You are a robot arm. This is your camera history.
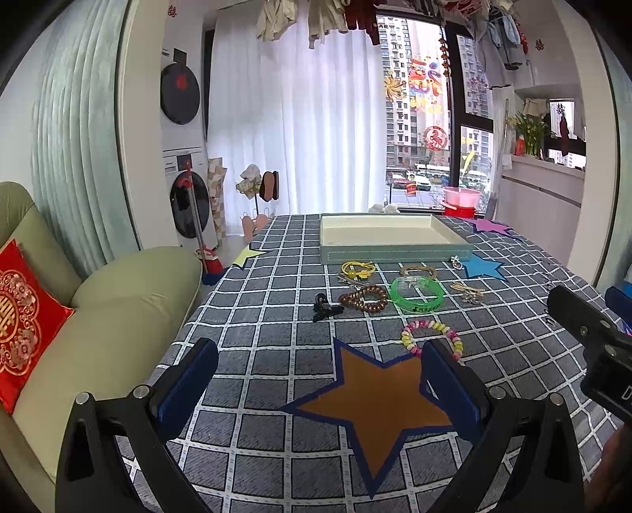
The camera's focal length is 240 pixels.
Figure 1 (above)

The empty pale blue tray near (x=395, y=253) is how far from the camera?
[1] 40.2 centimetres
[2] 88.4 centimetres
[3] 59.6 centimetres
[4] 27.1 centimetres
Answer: 1
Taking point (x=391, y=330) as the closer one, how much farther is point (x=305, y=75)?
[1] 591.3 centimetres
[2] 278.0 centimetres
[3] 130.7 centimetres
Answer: 3
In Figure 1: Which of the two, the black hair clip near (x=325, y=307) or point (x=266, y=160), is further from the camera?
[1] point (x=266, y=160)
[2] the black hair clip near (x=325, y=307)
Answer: 1
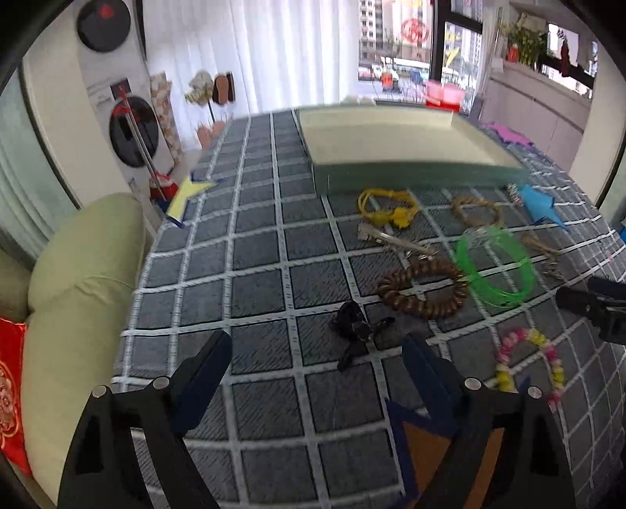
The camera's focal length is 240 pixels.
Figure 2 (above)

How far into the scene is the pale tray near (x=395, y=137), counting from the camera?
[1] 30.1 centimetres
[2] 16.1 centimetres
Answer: 1
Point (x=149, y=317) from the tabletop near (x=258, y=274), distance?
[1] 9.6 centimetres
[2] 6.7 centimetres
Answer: 1
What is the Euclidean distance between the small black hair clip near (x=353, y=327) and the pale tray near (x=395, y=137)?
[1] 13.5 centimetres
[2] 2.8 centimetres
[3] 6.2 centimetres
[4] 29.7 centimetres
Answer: 4
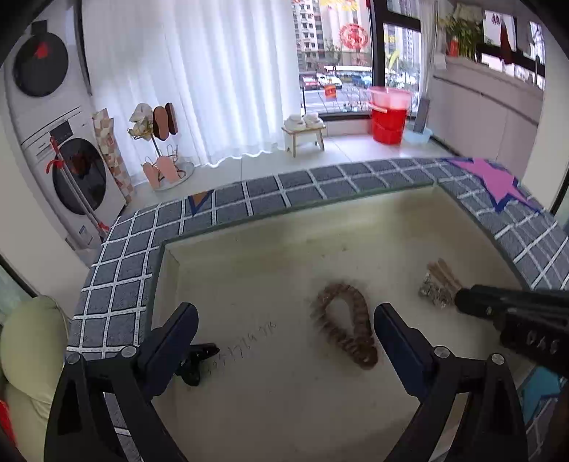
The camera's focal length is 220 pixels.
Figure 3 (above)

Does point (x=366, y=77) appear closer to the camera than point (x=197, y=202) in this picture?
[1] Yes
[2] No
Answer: 2
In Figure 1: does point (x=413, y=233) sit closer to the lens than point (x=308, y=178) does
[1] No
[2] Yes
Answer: 2
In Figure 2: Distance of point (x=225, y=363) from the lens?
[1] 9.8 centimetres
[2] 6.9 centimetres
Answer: 1
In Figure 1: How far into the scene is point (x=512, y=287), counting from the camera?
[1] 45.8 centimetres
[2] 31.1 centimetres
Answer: 2
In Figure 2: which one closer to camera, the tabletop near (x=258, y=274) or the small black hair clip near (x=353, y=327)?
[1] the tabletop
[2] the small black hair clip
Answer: 2
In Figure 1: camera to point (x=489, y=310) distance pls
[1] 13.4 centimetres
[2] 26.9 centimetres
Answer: 2
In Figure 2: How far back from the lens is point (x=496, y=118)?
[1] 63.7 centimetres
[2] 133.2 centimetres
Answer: 2
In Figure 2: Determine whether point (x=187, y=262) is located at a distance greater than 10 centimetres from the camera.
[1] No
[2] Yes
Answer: 2
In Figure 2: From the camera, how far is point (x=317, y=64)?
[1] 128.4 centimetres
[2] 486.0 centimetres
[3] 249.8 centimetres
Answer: 1
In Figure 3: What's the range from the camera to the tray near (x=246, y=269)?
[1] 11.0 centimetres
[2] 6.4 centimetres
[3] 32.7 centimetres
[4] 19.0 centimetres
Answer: 4
